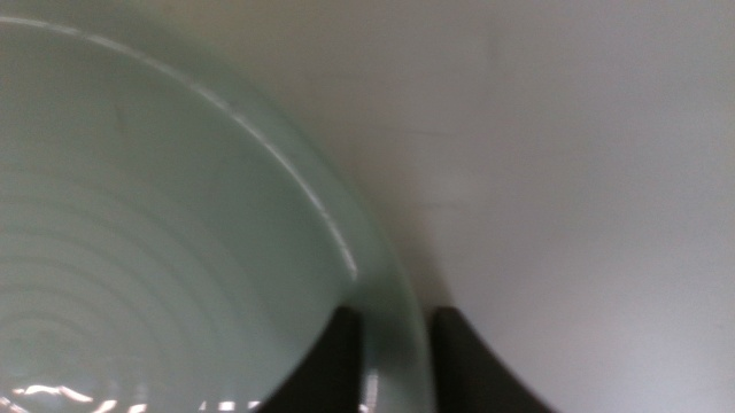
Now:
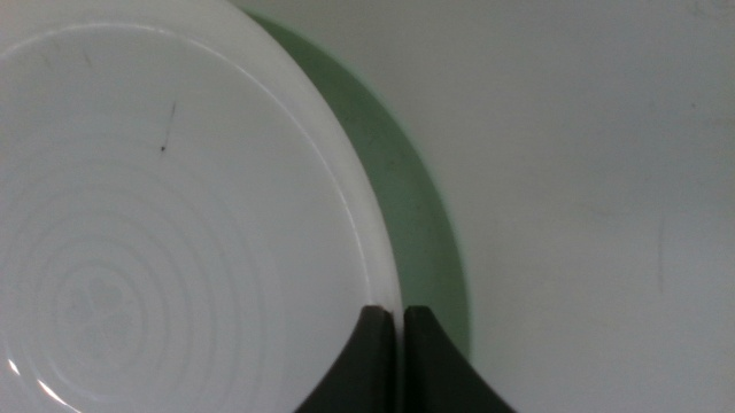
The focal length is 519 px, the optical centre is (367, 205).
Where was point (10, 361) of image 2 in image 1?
out of view
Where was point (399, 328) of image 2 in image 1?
on the gripper
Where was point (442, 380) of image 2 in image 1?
on the gripper
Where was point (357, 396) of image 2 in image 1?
on the gripper
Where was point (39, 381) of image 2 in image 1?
out of view
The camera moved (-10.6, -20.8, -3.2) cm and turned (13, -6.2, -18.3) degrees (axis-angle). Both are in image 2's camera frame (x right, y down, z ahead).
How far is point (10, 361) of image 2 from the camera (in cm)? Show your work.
Same point in image 1: out of view, so can't triangulate
Depth ~ 15.2 cm
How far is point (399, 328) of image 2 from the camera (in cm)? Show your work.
Same point in image 1: it moves with the camera, so can't triangulate
Depth ~ 12.3 cm
